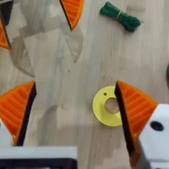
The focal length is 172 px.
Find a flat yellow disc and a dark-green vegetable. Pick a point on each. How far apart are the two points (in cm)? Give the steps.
Flat yellow disc: pixel (107, 107), depth ≈ 39.2 cm
Dark-green vegetable: pixel (120, 16), depth ≈ 40.8 cm
Offset in the image plane ≈ 21.7 cm
Depth offset = 40.8 − 39.2 = 1.6 cm
Total distance = √(offset in the image plane² + depth offset²) = √(21.7² + 1.6²) = 21.8 cm
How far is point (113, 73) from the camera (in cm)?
40.7
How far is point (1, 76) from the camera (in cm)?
41.5
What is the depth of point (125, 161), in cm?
37.4
